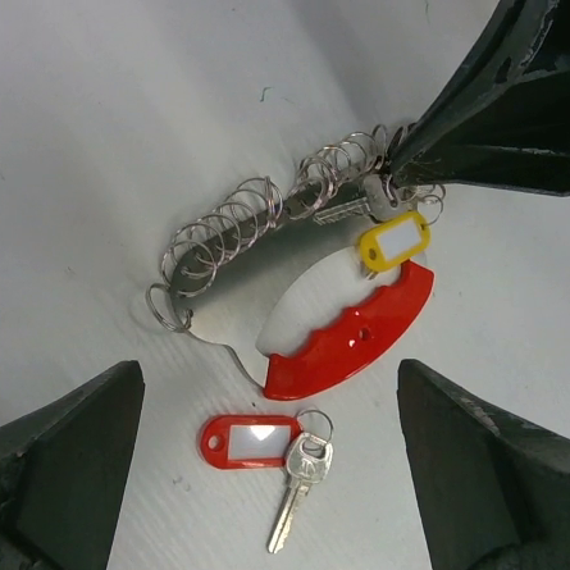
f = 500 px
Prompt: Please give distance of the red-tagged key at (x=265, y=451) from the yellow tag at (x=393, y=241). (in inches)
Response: My estimate is 5 in.

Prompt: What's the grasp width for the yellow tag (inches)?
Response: 1 in or so.

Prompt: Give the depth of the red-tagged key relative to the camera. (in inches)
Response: Around 8 in.

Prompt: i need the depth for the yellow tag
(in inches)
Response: I'd estimate 10 in.

